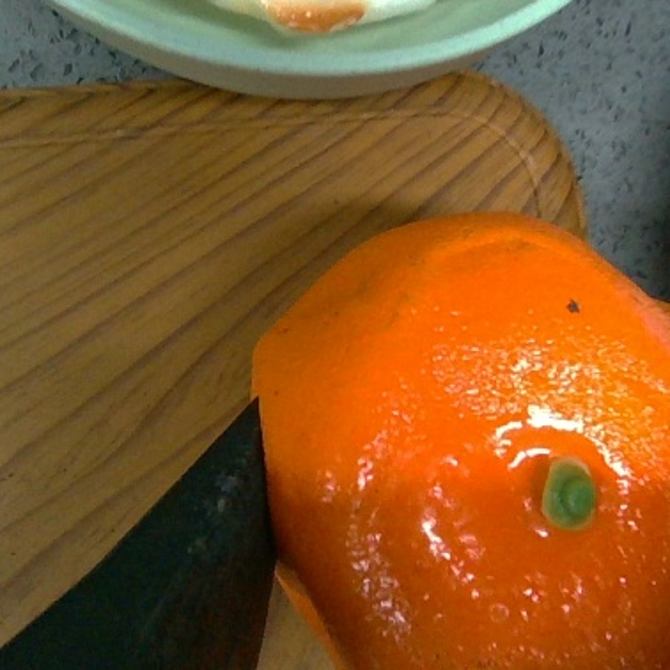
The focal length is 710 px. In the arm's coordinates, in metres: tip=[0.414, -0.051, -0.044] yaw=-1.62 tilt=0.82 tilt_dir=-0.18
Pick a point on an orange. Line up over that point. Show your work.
Orange: at (497, 433)
Spot straight below the gripper: (478, 422)
Error right in the image ~ -0.005 m (as if seen from straight overhead; perspective puts the point's pixel right of the landing spot)
Error up in the image ~ -0.004 m
Image right, in the arm's axes = (cos(yaw), sin(yaw)) = (cos(-1.62), sin(-1.62)) = (-0.049, -0.999)
Image up, in the arm's axes = (-sin(yaw), cos(yaw)) = (0.999, -0.049)
Move = error right * image right + error up * image up = -0.005 * (-0.049, -0.999) + (-0.004) * (0.999, -0.049) = (-0.004, 0.005) m
New position = tip + move = (0.414, -0.051) + (-0.004, 0.005) = (0.410, -0.046) m
Distance to move = sqrt((-0.004)**2 + 0.005**2) = 0.006 m
Lined up to begin with (within 0.02 m)? 0.006 < 0.02, so yes
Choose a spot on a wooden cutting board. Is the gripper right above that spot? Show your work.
Wooden cutting board: at (71, 261)
Spot straight below the gripper: (478, 422)
Error right in the image ~ -0.069 m
Error up in the image ~ 0.030 m
Image right, in the arm's axes = (cos(yaw), sin(yaw)) = (cos(-1.62), sin(-1.62)) = (-0.049, -0.999)
Image up, in the arm's axes = (-sin(yaw), cos(yaw)) = (0.999, -0.049)
Move = error right * image right + error up * image up = -0.069 * (-0.049, -0.999) + 0.030 * (0.999, -0.049) = (0.033, 0.067) m
New position = tip + move = (0.414, -0.051) + (0.033, 0.067) = (0.447, 0.016) m
Distance to move = sqrt(0.033**2 + 0.067**2) = 0.075 m
Lined up (within 0.02 m)? 0.075 >= 0.02, so no
